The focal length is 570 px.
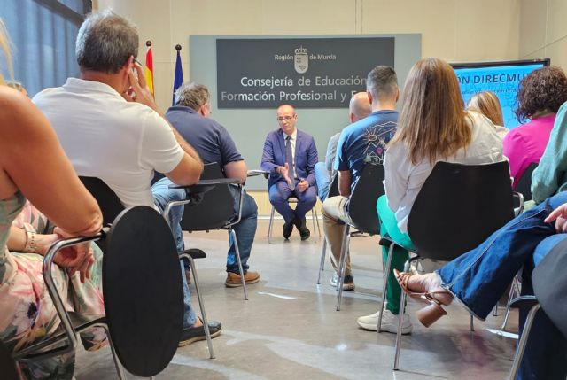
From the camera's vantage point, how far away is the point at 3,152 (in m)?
1.08

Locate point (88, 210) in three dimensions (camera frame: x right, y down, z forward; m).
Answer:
(-0.45, 0.05, 1.31)

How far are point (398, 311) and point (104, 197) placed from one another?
160 cm

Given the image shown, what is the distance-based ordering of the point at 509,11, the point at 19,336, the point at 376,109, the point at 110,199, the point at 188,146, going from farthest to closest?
the point at 509,11 → the point at 376,109 → the point at 188,146 → the point at 110,199 → the point at 19,336

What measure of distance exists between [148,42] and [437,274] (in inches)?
236

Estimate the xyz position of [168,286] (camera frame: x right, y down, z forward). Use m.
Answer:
(-0.30, 0.26, 1.51)

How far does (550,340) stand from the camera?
1.68m

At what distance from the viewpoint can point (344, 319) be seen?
9.91ft

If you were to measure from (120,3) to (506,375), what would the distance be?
653 centimetres

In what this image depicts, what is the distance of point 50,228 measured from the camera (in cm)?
170

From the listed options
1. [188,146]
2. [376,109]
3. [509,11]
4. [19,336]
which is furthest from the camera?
[509,11]

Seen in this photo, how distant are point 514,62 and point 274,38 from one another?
116 inches

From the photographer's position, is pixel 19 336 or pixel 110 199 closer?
pixel 19 336

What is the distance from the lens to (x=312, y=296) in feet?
11.5

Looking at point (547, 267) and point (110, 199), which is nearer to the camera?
point (547, 267)

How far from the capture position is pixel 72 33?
6.02 metres

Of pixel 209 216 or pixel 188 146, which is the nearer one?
pixel 188 146

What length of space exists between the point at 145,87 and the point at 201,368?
117 cm

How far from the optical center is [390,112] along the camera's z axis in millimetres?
3119

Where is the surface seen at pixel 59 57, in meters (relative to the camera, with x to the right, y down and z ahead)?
(-2.21, -1.31, 5.62)

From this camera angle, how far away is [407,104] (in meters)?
2.39

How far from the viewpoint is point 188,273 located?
12.8ft

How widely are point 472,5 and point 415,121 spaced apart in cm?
576
